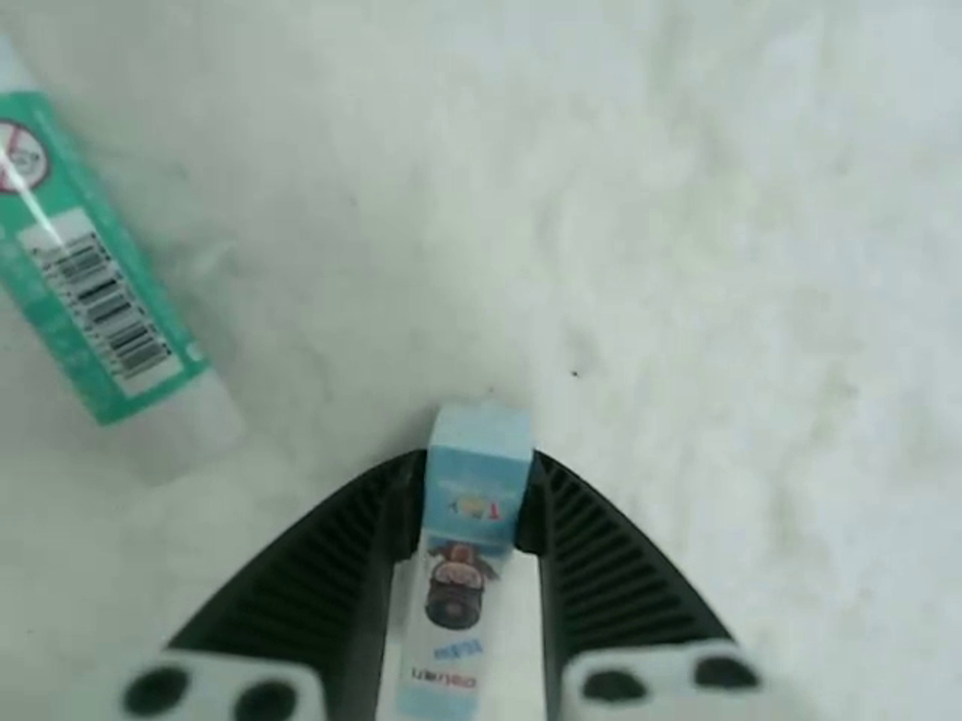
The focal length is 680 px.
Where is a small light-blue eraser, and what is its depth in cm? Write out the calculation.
Position in the image: (460, 526)
Edges: (419, 556), (504, 567)
Size in pixels = sqrt((504 - 419)^2 + (567 - 556)^2) = 86 px
Physical size: about 1.6 cm
Depth = focal length * physical size / size in pixels = 680 * 1.6 / 86 = 12.7 cm
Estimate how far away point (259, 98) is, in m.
0.112
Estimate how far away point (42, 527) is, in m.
0.139
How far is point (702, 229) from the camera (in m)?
0.115
